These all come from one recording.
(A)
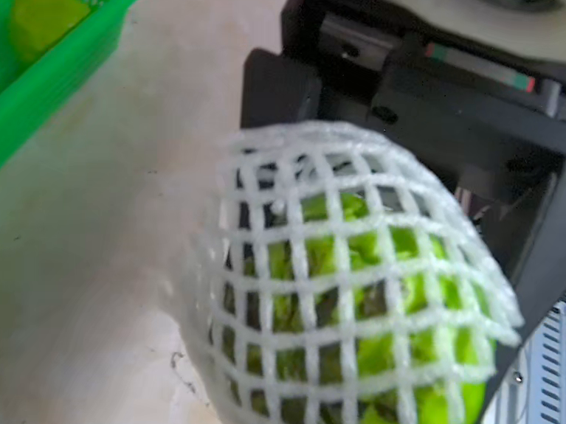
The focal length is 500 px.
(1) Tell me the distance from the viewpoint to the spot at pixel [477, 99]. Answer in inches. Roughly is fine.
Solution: 5
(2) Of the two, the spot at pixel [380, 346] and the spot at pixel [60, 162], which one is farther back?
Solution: spot at pixel [60, 162]
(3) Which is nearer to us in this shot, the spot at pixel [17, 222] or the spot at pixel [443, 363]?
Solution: spot at pixel [443, 363]
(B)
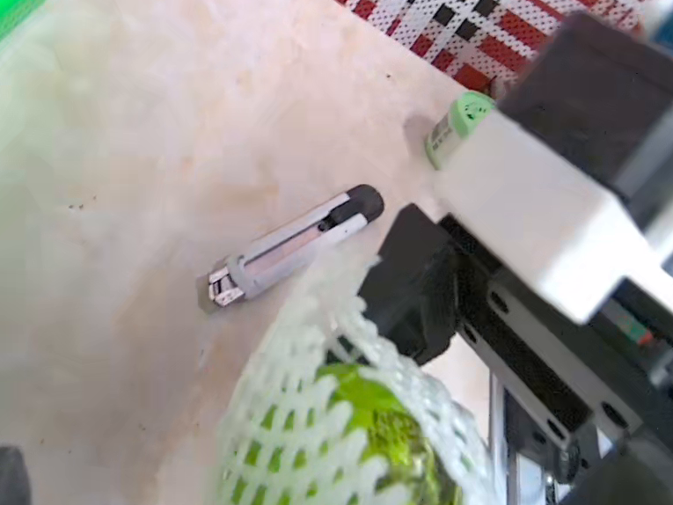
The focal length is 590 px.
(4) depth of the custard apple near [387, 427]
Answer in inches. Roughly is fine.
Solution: 6
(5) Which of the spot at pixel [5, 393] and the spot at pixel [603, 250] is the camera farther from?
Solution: spot at pixel [5, 393]
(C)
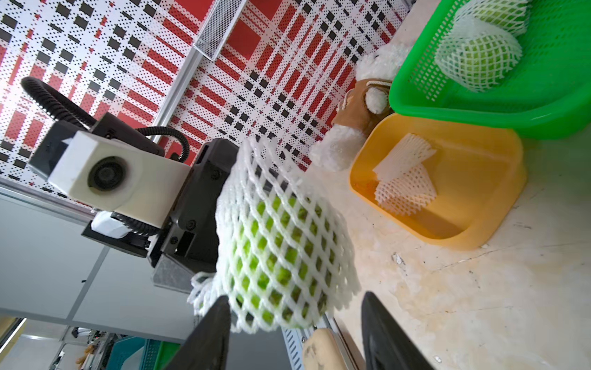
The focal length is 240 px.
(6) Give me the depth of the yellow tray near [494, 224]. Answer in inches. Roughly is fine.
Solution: 11
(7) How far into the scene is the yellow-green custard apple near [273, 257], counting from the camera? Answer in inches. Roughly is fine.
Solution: 5
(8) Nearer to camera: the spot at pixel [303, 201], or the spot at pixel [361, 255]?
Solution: spot at pixel [303, 201]
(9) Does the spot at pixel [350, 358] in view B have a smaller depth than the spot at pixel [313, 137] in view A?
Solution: Nope.
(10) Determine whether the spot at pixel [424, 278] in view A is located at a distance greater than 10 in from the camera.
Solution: Nope.
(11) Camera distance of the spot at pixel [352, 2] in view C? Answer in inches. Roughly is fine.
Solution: 27
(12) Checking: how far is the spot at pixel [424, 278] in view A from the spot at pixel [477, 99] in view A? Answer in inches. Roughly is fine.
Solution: 2
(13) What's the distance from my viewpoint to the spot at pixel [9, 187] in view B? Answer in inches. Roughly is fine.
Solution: 13
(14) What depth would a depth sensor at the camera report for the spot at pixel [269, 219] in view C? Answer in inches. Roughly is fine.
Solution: 5
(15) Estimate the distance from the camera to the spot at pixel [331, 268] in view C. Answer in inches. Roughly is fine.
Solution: 5
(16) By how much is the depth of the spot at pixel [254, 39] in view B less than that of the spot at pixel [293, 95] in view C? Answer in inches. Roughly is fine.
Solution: 10
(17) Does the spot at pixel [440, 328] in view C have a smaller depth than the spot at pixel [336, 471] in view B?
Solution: Nope.
